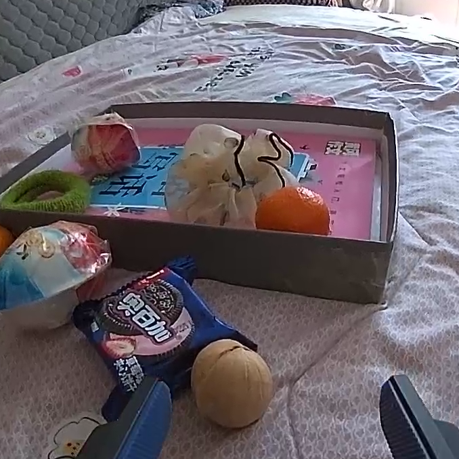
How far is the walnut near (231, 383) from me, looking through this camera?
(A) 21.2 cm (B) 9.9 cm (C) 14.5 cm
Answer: C
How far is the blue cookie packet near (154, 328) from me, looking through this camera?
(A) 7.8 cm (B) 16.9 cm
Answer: B
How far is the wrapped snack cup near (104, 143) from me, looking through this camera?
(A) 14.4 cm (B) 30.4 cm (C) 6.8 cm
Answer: B
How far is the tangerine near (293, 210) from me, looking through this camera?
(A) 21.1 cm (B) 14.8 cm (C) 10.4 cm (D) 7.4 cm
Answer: A
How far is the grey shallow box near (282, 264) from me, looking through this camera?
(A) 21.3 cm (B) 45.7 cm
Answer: A
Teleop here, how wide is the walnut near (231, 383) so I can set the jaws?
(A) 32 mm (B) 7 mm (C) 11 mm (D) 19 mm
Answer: A
